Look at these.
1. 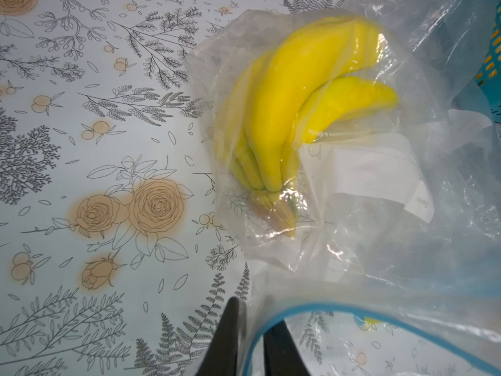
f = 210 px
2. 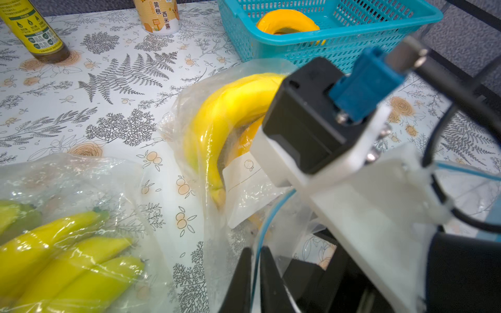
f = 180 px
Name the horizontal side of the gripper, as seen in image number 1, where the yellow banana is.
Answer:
Right
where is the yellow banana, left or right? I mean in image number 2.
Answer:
Left
